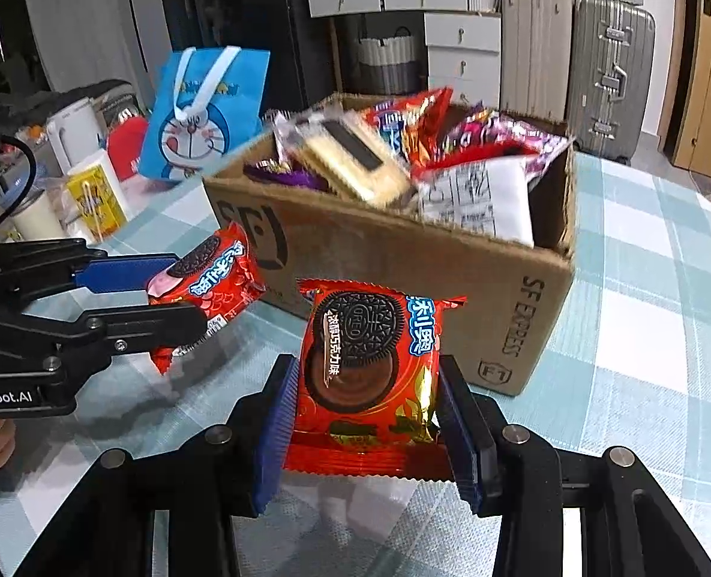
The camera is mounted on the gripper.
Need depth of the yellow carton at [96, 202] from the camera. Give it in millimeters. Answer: About 518 mm
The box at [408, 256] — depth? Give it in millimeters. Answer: About 171 mm
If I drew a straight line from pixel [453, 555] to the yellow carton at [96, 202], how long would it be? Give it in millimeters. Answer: About 688 mm
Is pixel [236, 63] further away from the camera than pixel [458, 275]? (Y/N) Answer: Y
